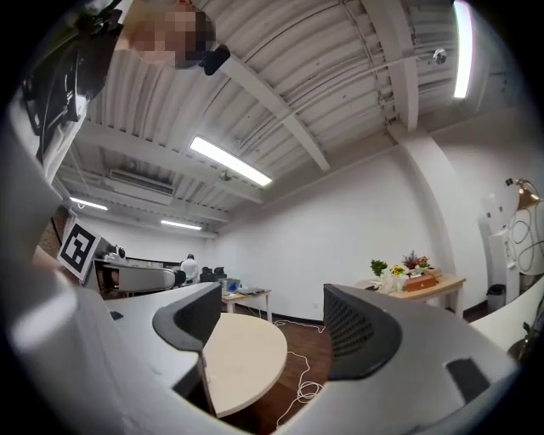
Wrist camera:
Q1. What's the distance from my viewpoint to the point at (x=195, y=239)?
A: 11 feet B: 15 feet
A1. B

Q2. what is distance of the point at (x=227, y=132) to the camera
A: 12 feet B: 4 feet C: 8 feet D: 5 feet
A2. D

Q3. I'd like the distance from the camera to the point at (x=266, y=176).
A: 6 feet B: 4 feet C: 2 feet D: 10 feet
A3. A

Q4. Please determine how far apart the point at (x=227, y=132) and the point at (x=266, y=176) are.
A: 3 feet B: 11 feet C: 6 feet
A4. A

Q5. Please report how much more distance separates the camera from the point at (x=237, y=258) than from the point at (x=269, y=230).
A: 2 feet B: 1 foot
A5. A

Q6. What is the true 3D distance from the point at (x=195, y=239) to the point at (x=269, y=230)?
A: 5 feet B: 11 feet
A6. B

Q7. Depth reading at the point at (x=365, y=217)?
A: 6 feet B: 3 feet C: 18 feet D: 10 feet
A7. A

Q8. What's the depth of the point at (x=314, y=323) in this frame?
A: 6 feet B: 4 feet
A8. A

